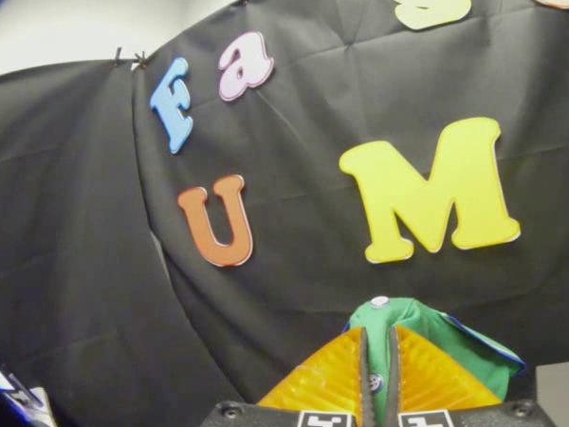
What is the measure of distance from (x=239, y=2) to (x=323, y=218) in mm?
881

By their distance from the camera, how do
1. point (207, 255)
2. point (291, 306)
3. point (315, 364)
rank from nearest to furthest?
point (315, 364) < point (291, 306) < point (207, 255)

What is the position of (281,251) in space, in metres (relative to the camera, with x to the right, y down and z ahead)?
(-0.012, 0.120, 0.843)

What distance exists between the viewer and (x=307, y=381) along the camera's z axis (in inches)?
3.65

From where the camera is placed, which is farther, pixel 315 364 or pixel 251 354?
pixel 251 354

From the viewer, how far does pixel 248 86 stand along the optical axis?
2.656 feet

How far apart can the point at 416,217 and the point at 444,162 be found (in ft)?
0.495

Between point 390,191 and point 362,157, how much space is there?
0.106m

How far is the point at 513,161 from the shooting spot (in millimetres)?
481

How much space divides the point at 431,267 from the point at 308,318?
41.0cm

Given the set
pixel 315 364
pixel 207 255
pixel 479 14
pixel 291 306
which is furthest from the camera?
pixel 207 255

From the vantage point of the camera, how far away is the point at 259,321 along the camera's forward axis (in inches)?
37.91

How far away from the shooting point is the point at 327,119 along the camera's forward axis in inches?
27.12

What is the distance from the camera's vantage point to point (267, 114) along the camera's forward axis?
2.580ft

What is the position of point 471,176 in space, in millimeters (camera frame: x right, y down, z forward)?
(375, -87, 532)

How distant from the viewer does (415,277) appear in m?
0.654

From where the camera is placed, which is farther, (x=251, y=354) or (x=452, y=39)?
(x=251, y=354)

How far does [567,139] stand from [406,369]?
650 millimetres

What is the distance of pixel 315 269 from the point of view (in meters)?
0.798

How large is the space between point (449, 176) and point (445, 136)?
0.329 ft

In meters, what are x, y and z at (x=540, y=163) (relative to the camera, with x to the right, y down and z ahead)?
(0.504, -0.119, 0.449)

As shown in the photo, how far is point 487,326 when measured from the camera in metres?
0.589

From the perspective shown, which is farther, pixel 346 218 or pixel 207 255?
pixel 207 255
